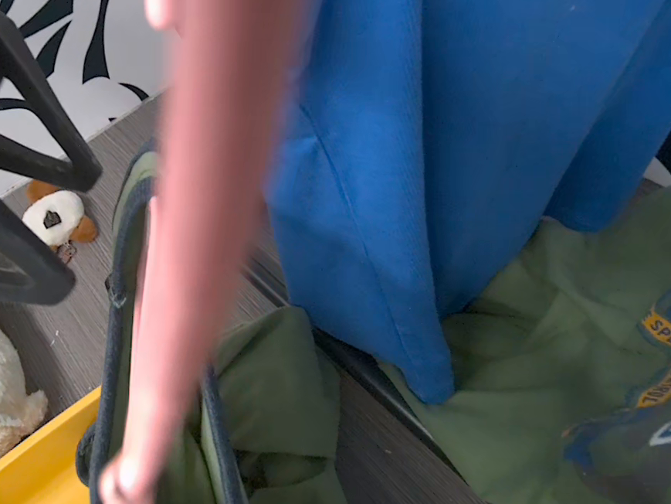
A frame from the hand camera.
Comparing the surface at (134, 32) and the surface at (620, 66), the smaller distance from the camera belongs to the surface at (620, 66).
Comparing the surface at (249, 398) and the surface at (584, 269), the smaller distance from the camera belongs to the surface at (249, 398).
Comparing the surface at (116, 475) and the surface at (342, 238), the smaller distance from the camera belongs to the surface at (116, 475).
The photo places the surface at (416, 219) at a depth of 28.5cm.
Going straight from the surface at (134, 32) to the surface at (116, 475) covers 70.0cm.
